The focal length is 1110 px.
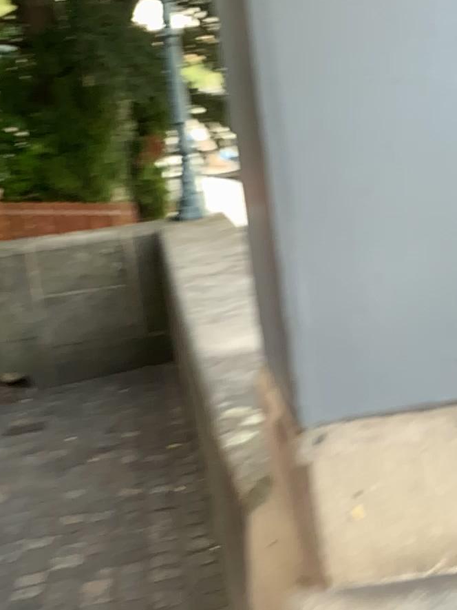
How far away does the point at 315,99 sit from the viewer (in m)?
1.42

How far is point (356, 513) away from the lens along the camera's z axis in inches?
59.1

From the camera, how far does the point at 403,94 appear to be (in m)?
1.43

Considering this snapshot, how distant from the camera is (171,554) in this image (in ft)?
11.3

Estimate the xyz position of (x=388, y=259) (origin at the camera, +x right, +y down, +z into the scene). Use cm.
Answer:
(21, -6, 147)

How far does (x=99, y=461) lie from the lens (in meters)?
4.53

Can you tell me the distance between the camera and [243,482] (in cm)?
207

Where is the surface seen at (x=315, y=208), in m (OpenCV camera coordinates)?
(0.11, -0.13, 1.44)

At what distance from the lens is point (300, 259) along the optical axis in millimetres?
1450

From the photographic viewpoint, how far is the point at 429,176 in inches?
57.2

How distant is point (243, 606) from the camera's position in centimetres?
215
